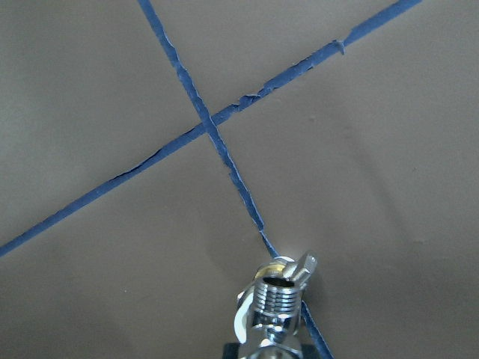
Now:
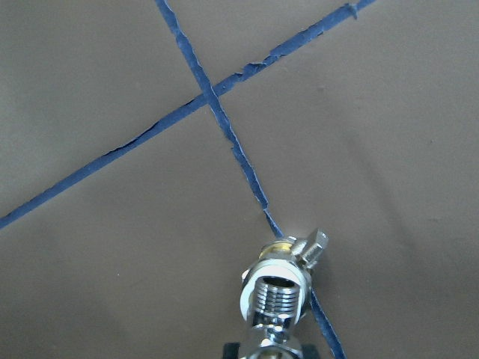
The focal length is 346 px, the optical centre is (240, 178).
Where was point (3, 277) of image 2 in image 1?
[19, 293]
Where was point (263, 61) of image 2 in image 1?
[257, 93]
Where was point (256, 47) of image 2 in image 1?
[251, 80]
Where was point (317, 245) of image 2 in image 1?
[305, 270]
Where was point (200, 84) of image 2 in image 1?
[199, 114]
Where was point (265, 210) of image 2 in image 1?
[261, 232]
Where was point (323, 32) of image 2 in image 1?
[313, 67]
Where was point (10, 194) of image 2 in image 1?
[25, 215]
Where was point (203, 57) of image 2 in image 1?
[202, 89]
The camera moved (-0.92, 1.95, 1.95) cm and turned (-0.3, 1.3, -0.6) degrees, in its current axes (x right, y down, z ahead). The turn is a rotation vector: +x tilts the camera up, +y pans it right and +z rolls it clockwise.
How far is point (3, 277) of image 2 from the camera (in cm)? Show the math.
Same point in image 1: (19, 293)
Lens distortion: small
With the camera's turn undone = (19, 293) rotated by (0.3, -1.3, 0.6) degrees = (7, 290)
Parallax in y = 290 - 277 = 13 px
Pixels from centre = 290 - 178 = 112 px
Depth = (focal length × move down - pixels from centre × move ahead) / parallax = (346 × 1.95 - 112 × 1.95) / 13 = (674.7 - 218.4) / 13 = 456.3 / 13 = 35.1 cm
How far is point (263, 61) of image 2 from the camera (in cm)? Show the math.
Same point in image 1: (257, 93)
Lens distortion: small
With the camera's turn undone = (257, 93) rotated by (0.3, -1.3, 0.6) degrees = (250, 91)
Parallax in y = 91 - 61 = 30 px
Pixels from centre = 91 - 178 = -87 px
Depth = (focal length × move down - pixels from centre × move ahead) / parallax = (346 × 1.95 - (-87) × 1.95) / 30 = (674.7 - (-169.65)) / 30 = 844.35 / 30 = 28.1 cm
